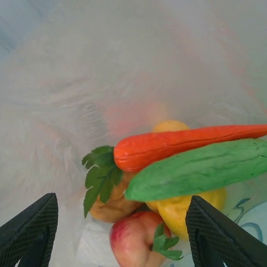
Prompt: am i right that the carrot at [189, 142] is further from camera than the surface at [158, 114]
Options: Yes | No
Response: No

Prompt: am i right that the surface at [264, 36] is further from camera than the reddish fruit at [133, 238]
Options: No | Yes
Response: Yes

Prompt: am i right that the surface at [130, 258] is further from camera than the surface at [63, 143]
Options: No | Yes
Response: No

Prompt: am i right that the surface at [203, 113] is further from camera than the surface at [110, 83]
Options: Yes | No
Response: No

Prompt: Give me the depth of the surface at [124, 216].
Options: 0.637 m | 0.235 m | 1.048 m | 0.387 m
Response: 0.235 m

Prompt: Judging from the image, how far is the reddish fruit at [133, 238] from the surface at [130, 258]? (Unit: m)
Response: 0.017 m

